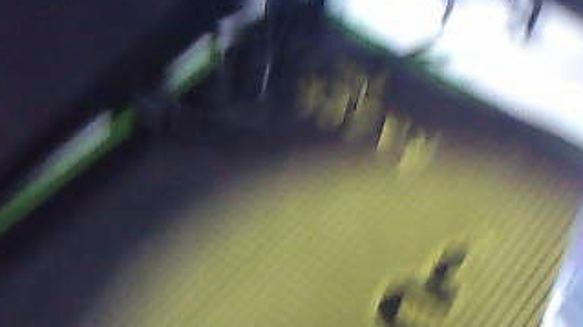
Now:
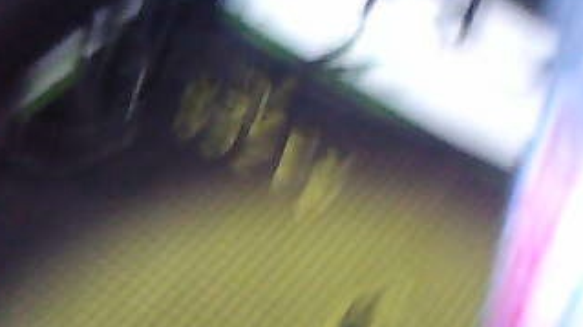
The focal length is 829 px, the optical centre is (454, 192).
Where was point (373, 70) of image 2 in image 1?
[453, 63]
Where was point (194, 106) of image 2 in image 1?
[309, 92]
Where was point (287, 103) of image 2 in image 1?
[382, 91]
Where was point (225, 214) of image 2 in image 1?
[340, 175]
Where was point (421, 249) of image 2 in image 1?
[501, 203]
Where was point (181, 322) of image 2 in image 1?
[312, 256]
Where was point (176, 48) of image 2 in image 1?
[290, 46]
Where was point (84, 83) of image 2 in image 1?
[219, 72]
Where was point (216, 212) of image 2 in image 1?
[333, 174]
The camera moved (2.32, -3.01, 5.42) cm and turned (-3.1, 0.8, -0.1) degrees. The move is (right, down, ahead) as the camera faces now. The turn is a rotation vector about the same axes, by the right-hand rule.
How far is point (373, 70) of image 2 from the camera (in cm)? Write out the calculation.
Same point in image 1: (453, 63)
Lens distortion: small
Without the rotation = (453, 63) rotated by (3.1, -0.8, 0.1) degrees = (442, 17)
Parallax in x = 442 − 373 = 69 px
Pixels from centre = 442 − 454 = -12 px
Depth = (focal length × move right − pixels from centre × move ahead) / parallax = (829 × 2.32 − (-12) × 5.42) / 69 = (1923.28 − (-65.04)) / 69 = 1988.32 / 69 = 28.8 cm
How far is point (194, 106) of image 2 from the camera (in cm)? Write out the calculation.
Same point in image 1: (309, 92)
Lens distortion: small
Without the rotation = (309, 92) rotated by (3.1, -0.8, 0.1) degrees = (296, 46)
Parallax in x = 296 − 194 = 102 px
Pixels from centre = 296 − 454 = -158 px
Depth = (focal length × move right − pixels from centre × move ahead) / parallax = (829 × 2.32 − (-158) × 5.42) / 102 = (1923.28 − (-856.36)) / 102 = 2779.64 / 102 = 27.3 cm
